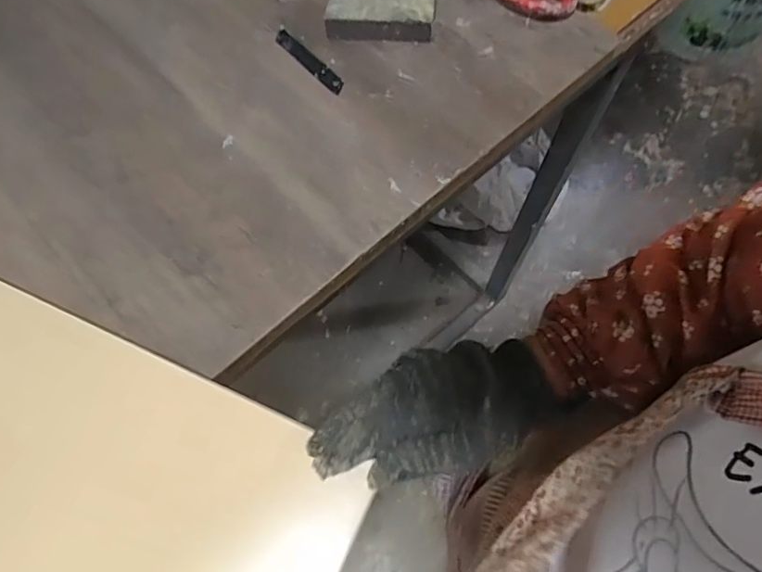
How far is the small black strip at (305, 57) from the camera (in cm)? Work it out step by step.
Edge pixels: (277, 32), (341, 90)
Physical size ≈ 8.2 cm
Size in pixels = √((341 − 277)² + (90 − 32)²) = 86 px
Focal length ≈ 540 px
Distance = focal length × physical size / size in pixels = 540 × 8.2 / 86 = 51.5 cm
